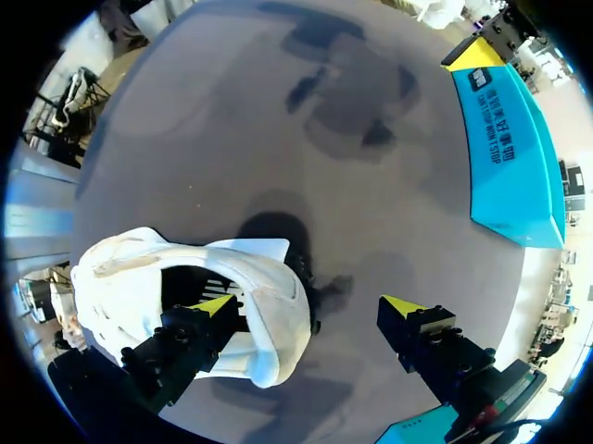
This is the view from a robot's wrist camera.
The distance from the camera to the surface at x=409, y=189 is 20.3 cm.
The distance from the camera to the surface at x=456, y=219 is 21.4 cm.
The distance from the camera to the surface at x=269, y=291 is 8.7 cm.
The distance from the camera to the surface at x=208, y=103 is 17.2 cm.
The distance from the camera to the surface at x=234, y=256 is 10.4 cm.
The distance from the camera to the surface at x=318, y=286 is 18.7 cm.
